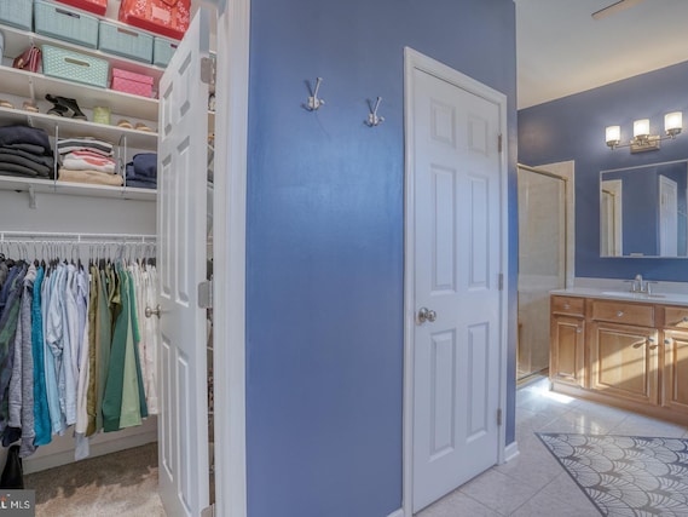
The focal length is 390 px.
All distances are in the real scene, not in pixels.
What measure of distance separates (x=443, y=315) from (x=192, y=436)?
3.98 ft

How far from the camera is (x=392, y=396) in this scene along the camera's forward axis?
5.63ft

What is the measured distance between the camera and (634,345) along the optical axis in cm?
294

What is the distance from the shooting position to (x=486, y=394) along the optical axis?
2160mm

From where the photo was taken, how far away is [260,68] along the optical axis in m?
1.31

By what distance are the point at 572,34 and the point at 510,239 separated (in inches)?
65.6

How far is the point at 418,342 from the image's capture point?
180 cm

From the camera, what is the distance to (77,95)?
80.6 inches

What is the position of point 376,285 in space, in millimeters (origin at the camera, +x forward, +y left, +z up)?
(1657, -139, -114)

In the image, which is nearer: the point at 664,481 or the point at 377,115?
the point at 377,115

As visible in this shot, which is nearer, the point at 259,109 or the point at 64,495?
the point at 259,109

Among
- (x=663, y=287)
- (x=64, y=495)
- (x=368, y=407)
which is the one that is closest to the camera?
(x=368, y=407)

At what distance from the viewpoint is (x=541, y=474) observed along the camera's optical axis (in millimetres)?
2158

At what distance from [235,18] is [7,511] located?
2210 millimetres

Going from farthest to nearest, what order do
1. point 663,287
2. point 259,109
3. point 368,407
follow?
point 663,287 → point 368,407 → point 259,109

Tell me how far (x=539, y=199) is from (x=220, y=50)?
336cm

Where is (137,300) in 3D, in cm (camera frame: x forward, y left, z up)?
(204, 110, -22)

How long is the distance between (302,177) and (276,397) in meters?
0.80

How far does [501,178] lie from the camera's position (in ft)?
7.34

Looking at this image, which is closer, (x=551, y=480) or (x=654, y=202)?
(x=551, y=480)

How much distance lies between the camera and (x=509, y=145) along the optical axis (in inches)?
92.0

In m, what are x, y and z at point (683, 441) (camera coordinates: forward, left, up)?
(2.54, -2.21, -1.19)

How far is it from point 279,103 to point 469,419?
1805mm
